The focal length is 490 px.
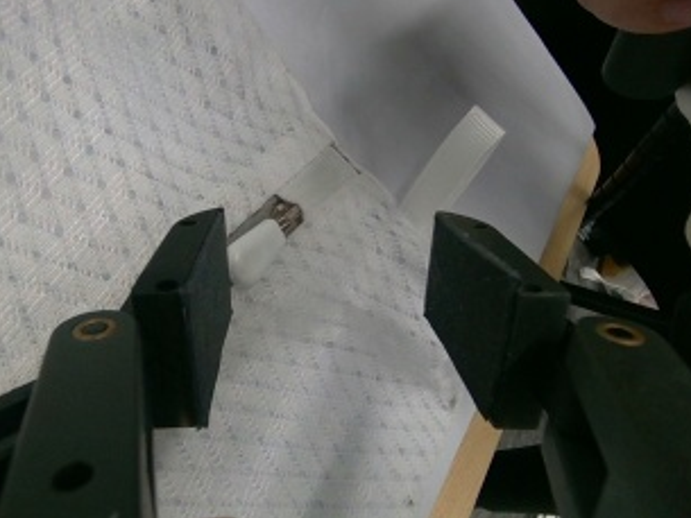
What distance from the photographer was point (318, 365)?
12.7cm

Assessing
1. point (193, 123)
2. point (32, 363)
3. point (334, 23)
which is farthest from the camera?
point (334, 23)

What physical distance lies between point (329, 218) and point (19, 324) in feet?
0.27

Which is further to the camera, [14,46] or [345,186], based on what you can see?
[345,186]

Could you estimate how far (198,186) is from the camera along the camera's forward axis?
0.12m

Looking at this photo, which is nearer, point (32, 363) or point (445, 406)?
point (32, 363)

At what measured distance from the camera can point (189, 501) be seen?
0.10m

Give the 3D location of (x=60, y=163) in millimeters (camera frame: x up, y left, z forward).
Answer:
(21, 63, 102)

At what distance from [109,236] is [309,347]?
5.6cm

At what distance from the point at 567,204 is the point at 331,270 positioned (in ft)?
0.56

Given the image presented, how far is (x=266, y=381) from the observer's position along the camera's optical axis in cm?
11.7

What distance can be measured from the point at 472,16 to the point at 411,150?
116 mm

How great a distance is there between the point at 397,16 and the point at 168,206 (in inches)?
5.92

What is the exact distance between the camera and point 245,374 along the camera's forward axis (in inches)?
4.49

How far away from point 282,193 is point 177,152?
1.19 inches

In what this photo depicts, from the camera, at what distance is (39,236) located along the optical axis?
0.309 ft

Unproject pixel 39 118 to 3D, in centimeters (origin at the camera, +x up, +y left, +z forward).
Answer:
(3.1, 6.8, 10.2)

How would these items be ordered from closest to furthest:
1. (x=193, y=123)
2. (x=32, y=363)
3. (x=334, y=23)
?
(x=32, y=363) < (x=193, y=123) < (x=334, y=23)

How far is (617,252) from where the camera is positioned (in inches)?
61.20

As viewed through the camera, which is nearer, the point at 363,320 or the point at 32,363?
the point at 32,363

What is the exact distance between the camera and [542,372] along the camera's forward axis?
8.2 centimetres

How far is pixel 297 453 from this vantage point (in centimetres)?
11.7

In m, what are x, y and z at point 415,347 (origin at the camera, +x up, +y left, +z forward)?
(-0.027, -0.021, 0.150)
